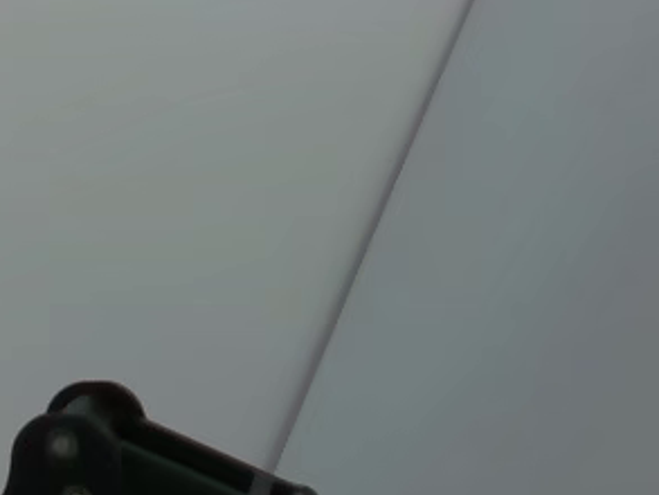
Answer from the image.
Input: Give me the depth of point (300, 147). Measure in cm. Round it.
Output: 93
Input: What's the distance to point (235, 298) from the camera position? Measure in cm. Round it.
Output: 90
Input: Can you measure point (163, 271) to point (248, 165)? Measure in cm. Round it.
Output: 10
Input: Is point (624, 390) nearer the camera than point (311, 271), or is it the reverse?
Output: point (624, 390)
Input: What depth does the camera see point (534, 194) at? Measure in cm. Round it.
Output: 87
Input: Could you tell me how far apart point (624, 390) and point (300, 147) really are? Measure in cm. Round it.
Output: 29
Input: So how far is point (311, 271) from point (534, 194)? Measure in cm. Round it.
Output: 16
